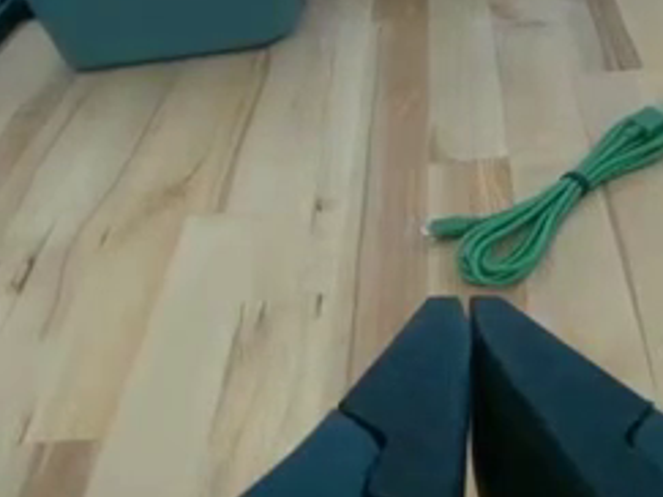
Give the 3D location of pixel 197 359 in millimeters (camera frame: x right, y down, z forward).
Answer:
(-60, 49, 408)

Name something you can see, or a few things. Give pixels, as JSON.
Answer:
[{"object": "green cable", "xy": [560, 195]}]

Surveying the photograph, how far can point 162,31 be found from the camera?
656mm

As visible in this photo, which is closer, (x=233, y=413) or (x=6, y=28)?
(x=233, y=413)

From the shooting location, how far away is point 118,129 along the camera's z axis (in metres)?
0.599

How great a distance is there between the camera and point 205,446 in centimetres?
36.7

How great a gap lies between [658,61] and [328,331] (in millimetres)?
288

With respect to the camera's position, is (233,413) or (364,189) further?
(364,189)

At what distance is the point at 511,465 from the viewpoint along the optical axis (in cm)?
8.3

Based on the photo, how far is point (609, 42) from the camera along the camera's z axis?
567mm

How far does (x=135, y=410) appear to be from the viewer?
15.35 inches

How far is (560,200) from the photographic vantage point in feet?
1.422

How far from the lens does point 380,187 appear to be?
0.486 meters

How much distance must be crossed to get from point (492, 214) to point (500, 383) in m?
0.371

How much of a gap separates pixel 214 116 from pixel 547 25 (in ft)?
0.781

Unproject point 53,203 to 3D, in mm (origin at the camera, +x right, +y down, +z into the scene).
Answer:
(-166, -28, 541)

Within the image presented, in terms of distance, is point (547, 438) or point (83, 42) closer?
point (547, 438)

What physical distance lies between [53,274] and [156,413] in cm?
13.4
